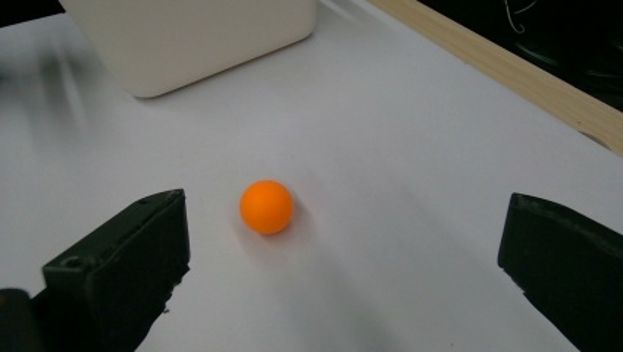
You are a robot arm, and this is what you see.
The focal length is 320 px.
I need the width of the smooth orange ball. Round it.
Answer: 4 cm
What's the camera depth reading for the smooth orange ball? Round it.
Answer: 22 cm
